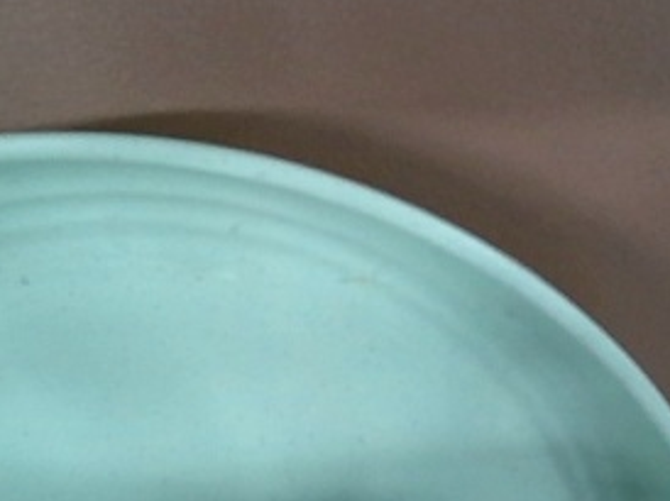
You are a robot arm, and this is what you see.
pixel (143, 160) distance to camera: 11.5 cm
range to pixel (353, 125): 14.1 cm
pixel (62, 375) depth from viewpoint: 15.3 cm
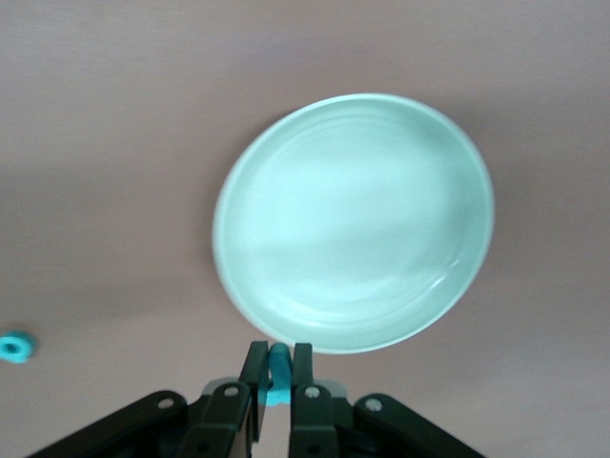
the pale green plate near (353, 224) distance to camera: 28.1 cm
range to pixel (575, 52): 25.0 cm
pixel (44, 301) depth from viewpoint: 28.7 cm
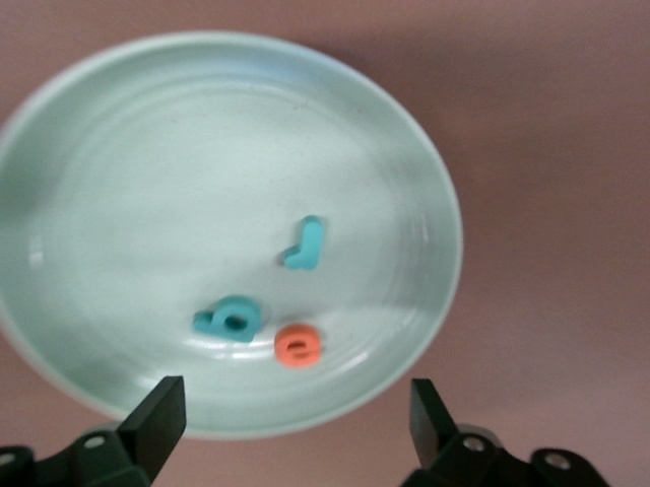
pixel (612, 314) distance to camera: 24.5 cm
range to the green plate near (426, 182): 16.6 cm
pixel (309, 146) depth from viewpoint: 16.8 cm
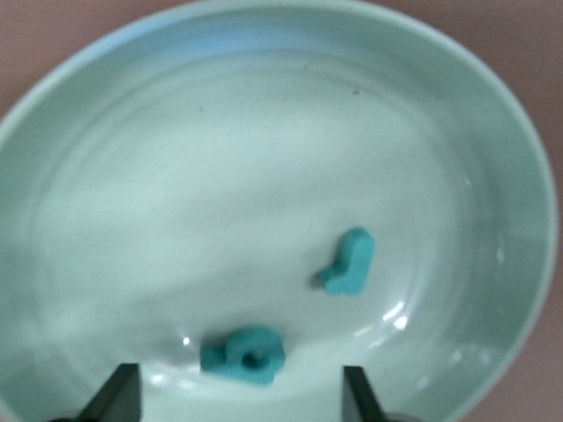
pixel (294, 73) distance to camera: 13.0 cm
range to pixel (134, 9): 12.1 cm
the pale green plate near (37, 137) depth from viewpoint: 11.2 cm
